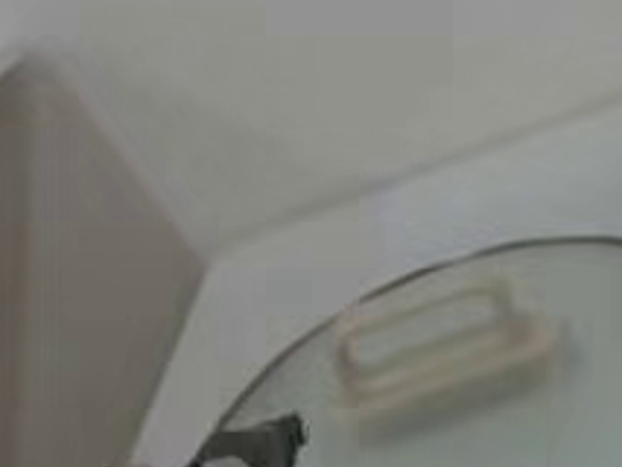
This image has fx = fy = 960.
Operator: How far is the spot at pixel [319, 185] from me, looking through this camera?
Options: 0.75m | 1.53m | 0.37m
Robot: 0.75m
Operator: Relative to the camera, is the spot at pixel [346, 430] nearer than the spot at pixel [127, 176]?
Options: Yes | No
Robot: Yes
Operator: Check whether the distance from the camera to the spot at pixel [223, 112] is below 0.3m.
Options: Yes | No
Robot: No
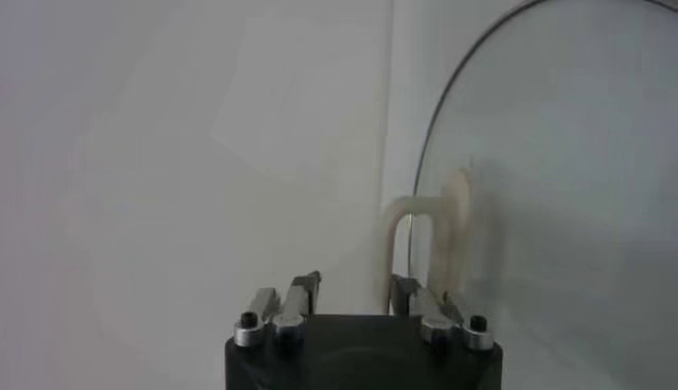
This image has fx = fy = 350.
Operator: How far is the spot at pixel [546, 320] from me, looking through this camera?
Options: 0.67m | 0.25m | 0.41m | 0.15m
Robot: 0.15m
Operator: Check whether the distance from the camera to the spot at pixel [339, 266] is below 0.4m.
Options: No | Yes
Robot: No
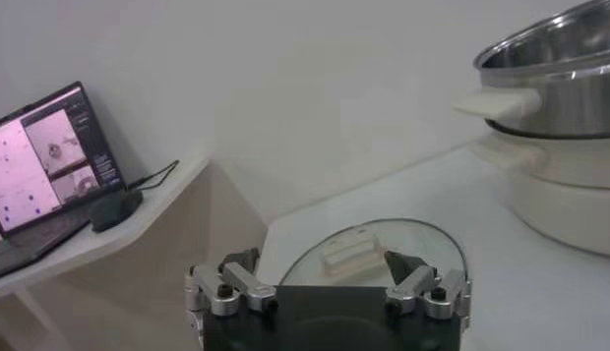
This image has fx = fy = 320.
Operator: How far is the spot at pixel [196, 55] from me, looking through this camera?
Options: 0.66m | 0.37m | 1.17m
Robot: 0.66m
Operator: Check whether the distance from the camera to the spot at pixel [569, 17] is below 0.26m.
Options: Yes | No
Robot: No
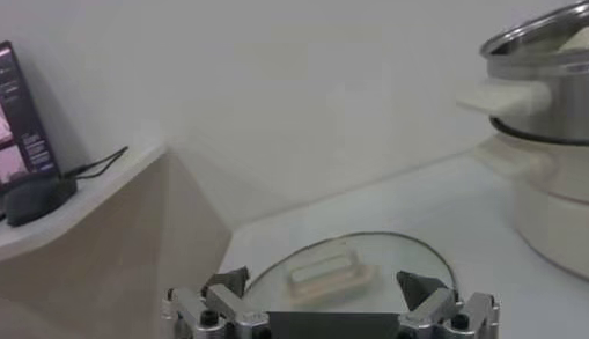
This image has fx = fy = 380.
Operator: How far is the spot at pixel [172, 150] from me, looking through this camera?
Options: 3.33m | 0.73m | 7.11m | 1.56m
Robot: 0.73m
Operator: Check whether the distance from the camera to the spot at pixel [528, 244] is below 0.22m.
Options: Yes | No
Robot: No
